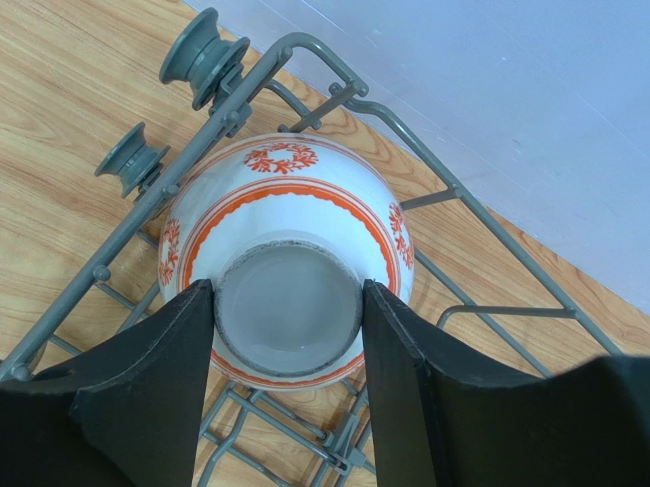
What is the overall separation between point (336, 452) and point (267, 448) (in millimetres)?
39

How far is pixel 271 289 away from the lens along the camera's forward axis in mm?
134

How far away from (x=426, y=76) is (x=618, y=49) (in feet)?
0.246

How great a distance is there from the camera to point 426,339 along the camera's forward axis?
0.311 ft

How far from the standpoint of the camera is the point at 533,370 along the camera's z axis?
32.3 centimetres

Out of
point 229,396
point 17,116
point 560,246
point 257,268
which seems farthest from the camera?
point 560,246

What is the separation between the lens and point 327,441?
23.5 centimetres

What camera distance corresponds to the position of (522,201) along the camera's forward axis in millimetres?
294

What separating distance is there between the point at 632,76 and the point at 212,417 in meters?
0.231

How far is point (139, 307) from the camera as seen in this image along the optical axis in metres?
0.189

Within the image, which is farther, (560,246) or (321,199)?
(560,246)

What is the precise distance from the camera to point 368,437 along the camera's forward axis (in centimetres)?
25.1

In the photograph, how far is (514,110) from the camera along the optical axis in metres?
0.219

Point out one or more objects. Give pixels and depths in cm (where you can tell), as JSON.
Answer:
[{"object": "dark grey wire dish rack", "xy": [162, 193]}, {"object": "red-orange-and-white patterned bowl", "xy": [290, 203], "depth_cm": 14.2}]

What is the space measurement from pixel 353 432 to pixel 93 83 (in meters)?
0.224

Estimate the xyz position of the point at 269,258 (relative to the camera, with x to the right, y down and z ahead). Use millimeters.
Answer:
(-17, 5, 132)

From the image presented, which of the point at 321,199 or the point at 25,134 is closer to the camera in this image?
the point at 321,199

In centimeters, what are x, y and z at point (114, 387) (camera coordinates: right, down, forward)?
(-3.3, 2.2, 6.5)
